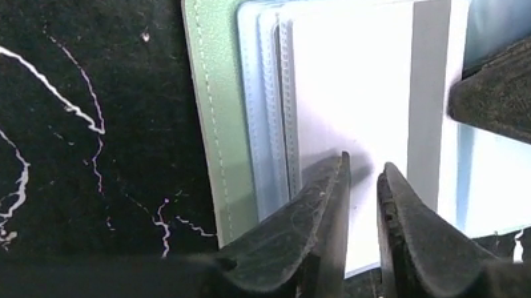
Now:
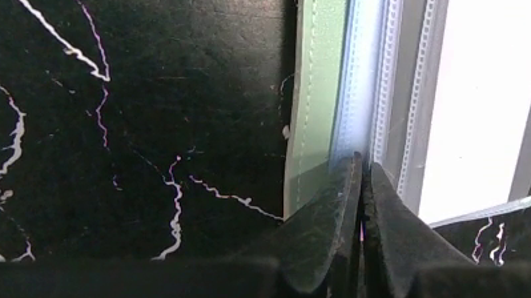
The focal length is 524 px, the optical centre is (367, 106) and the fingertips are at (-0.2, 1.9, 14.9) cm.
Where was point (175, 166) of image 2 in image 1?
[163, 208]
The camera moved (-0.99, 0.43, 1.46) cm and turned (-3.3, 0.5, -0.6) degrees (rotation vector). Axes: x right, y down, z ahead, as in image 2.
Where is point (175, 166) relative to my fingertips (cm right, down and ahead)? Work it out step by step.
Match in image 1: (163, 208)
Lens distortion: small
Corrected for the turn = (163, 208) rotated by (3.3, -0.5, 0.6) degrees = (159, 175)
Disparity in x = 159 - 175 = -16 px
Pixels from centre = 159 - 367 = -208 px
Depth = (focal length * move right - pixels from centre * move ahead) / disparity = (524 * (-0.99) - (-208) * 1.46) / (-16) = (-518.76 - (-303.68)) / (-16) = -215.08 / (-16) = 13.4 cm
Right of the camera = (x - centre x) * depth / focal length = (175 - 367) * 13.4 / 524 = -4.9 cm
Down from the camera = (y - centre y) * depth / focal length = (166 - 106) * 13.4 / 524 = 1.5 cm
From the fingertips = (right, down, depth) - fingertips = (-4.9, 1.5, 13.4) - (-0.2, 1.9, 14.9) = (-4.7, -0.4, -1.5) cm
Between the fingers? maybe
